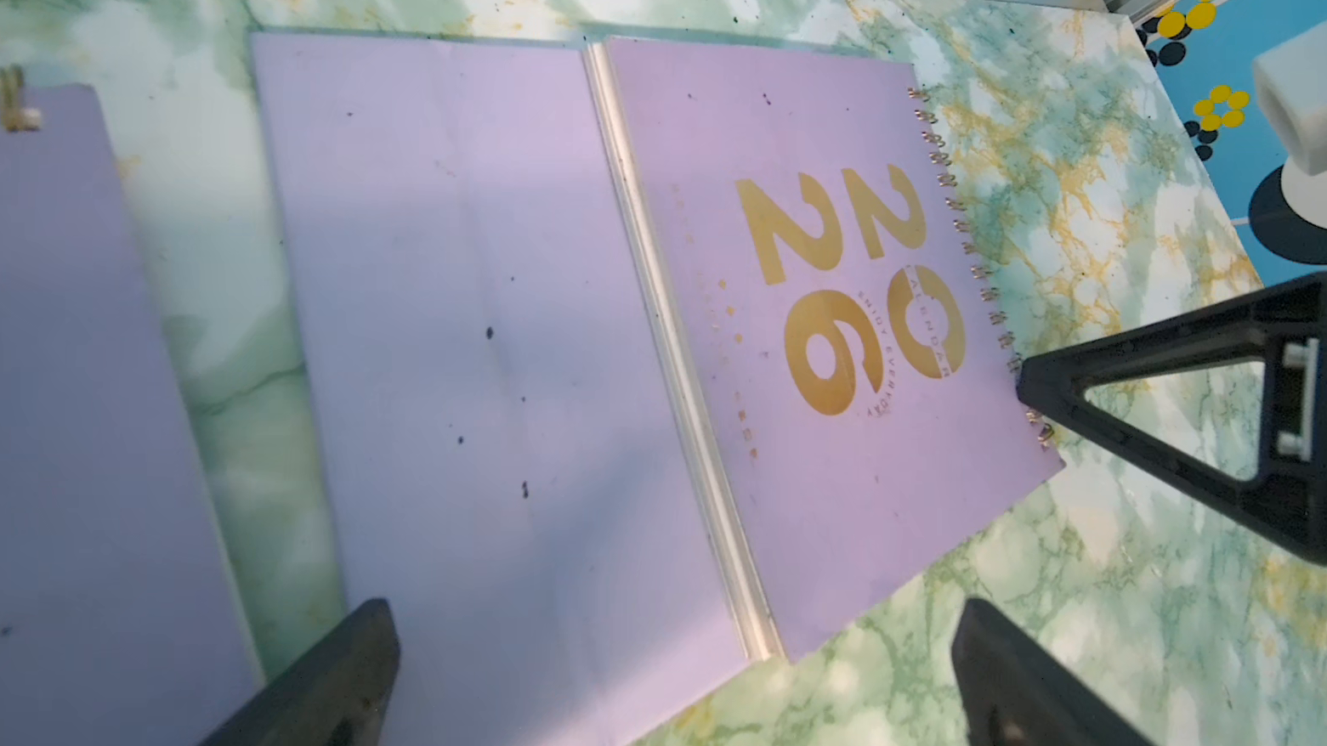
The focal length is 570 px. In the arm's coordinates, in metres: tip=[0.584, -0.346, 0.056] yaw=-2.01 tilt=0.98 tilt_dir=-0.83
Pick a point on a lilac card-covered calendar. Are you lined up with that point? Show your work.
Lilac card-covered calendar: pixel (667, 410)
Spot straight below the gripper: (590, 617)
Error right in the picture ≈ 0.017 m
Error up in the picture ≈ 0.043 m
Picture right, in the arm's axes = (cos(yaw), sin(yaw)) = (cos(-2.01), sin(-2.01)) = (-0.425, -0.905)
Picture up, in the arm's axes = (-sin(yaw), cos(yaw)) = (0.905, -0.425)
Move = error right * picture right + error up * picture up = 0.017 * (-0.425, -0.905) + 0.043 * (0.905, -0.425) = (0.032, -0.034) m
New position = tip + move = (0.584, -0.346) + (0.032, -0.034) = (0.616, -0.380) m
Distance to move = sqrt(0.032^2 + (-0.034)^2) = 0.047 m
Lined up (within 0.02 m)? 0.047 >= 0.02, so no
